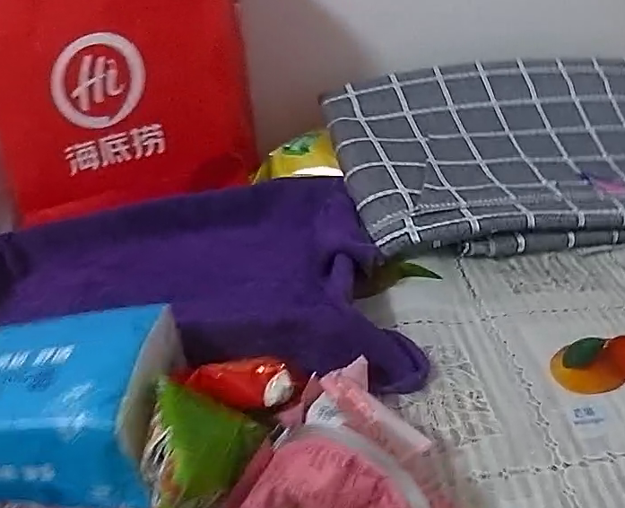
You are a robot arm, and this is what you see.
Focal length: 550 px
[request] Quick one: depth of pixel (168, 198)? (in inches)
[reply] Around 18.9 inches.
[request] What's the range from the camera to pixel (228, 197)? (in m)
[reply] Around 0.474 metres.
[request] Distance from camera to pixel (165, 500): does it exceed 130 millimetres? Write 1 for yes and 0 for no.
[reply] 1
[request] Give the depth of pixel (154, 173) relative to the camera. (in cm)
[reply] Around 47.9 centimetres.
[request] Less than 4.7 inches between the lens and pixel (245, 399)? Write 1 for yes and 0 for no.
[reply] 0
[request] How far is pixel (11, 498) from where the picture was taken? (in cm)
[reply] Around 22.9 centimetres.
